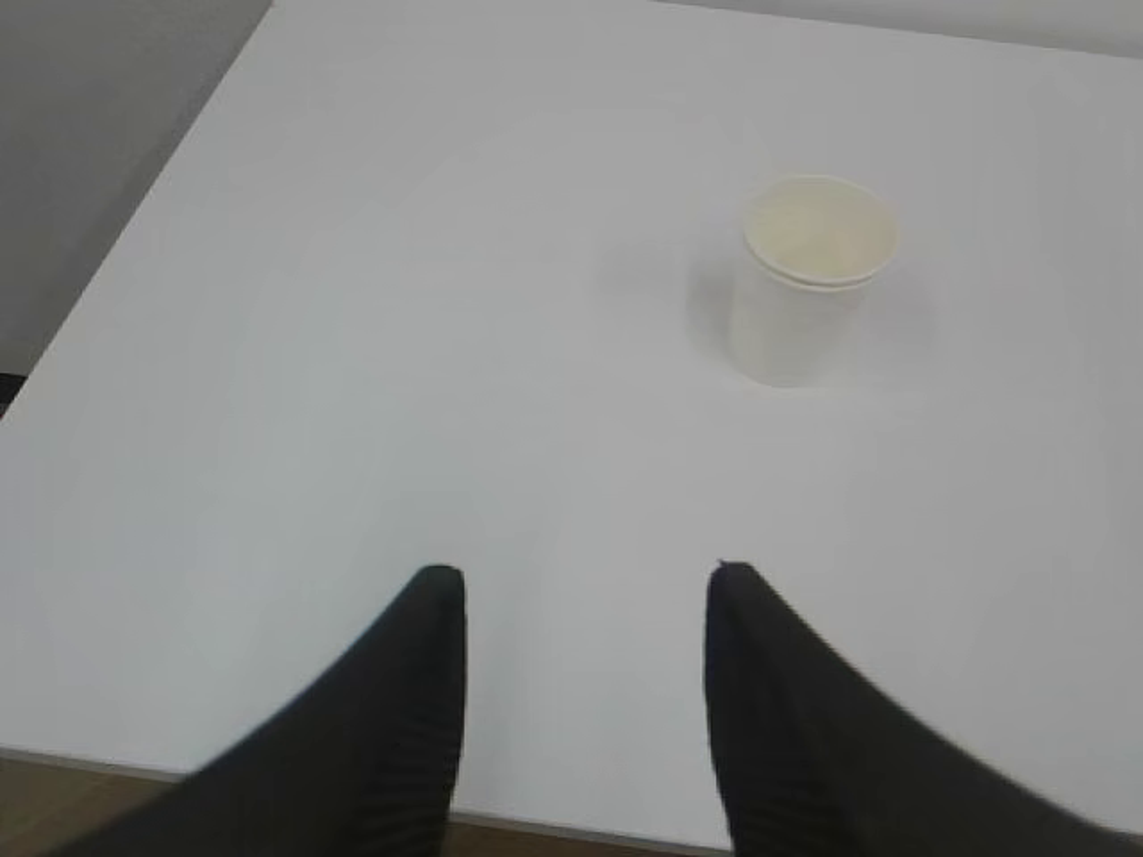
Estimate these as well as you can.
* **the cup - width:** 58mm
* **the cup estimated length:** 104mm
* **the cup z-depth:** 448mm
